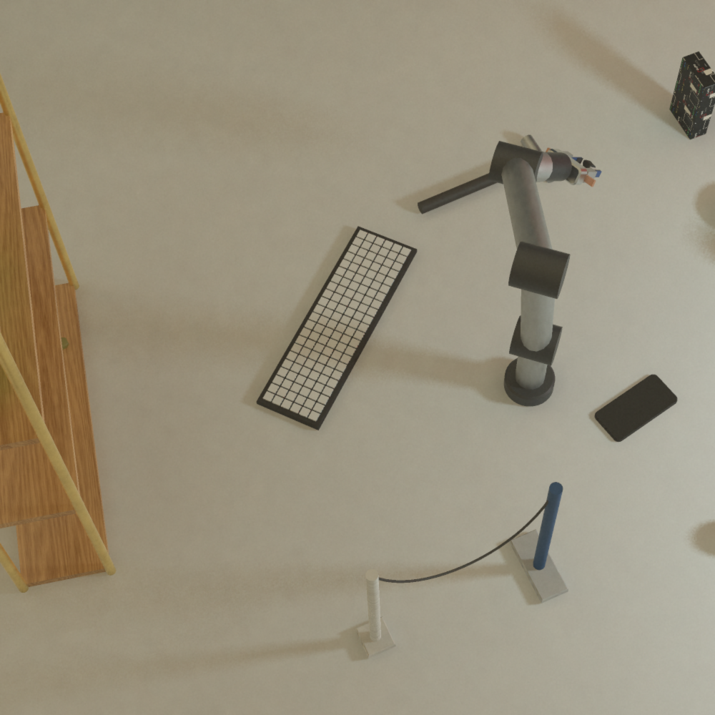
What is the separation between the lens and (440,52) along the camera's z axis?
314.5cm

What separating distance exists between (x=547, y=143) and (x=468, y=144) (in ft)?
0.531

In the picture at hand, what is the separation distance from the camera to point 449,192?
293.8 centimetres

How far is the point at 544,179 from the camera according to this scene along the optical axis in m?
2.586

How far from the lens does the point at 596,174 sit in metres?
2.679

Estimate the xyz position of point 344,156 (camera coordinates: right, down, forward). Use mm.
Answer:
(-26, -415, 3021)

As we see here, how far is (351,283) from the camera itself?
9.358 feet

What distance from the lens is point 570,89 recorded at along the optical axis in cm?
308.7

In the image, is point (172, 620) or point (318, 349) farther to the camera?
point (318, 349)

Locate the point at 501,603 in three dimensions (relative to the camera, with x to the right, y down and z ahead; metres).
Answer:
(0.251, 0.427, 2.550)

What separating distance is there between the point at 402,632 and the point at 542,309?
0.619 meters

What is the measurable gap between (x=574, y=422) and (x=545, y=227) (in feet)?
1.703

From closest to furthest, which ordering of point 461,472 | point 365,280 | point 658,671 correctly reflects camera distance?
point 658,671, point 461,472, point 365,280

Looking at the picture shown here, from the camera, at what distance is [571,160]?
8.645ft

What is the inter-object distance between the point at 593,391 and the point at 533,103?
68.5cm

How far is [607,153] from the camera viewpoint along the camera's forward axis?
3.005 metres

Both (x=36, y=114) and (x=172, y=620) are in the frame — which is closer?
(x=172, y=620)
